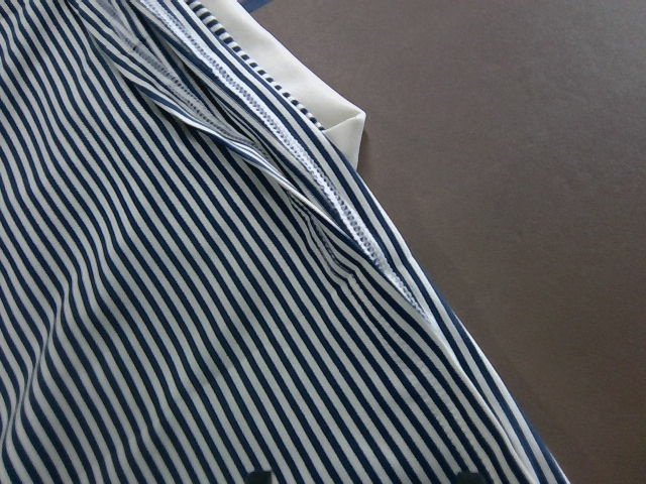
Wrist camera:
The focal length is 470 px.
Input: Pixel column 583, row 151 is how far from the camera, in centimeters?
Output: Roughly 22.2 cm.
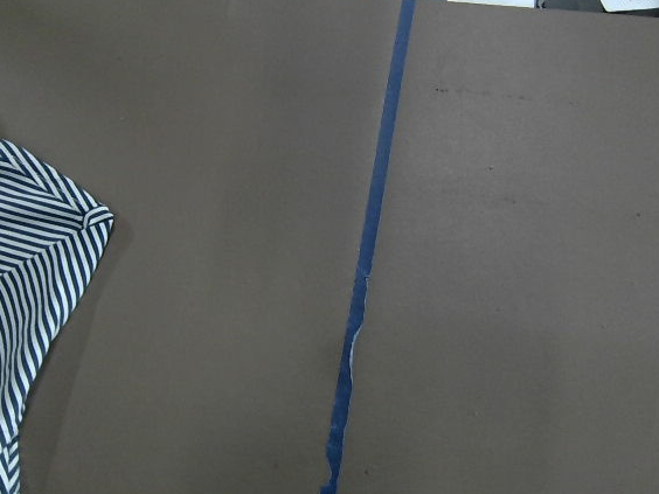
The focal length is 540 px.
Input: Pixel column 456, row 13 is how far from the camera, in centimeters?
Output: Roughly 41.2 cm.
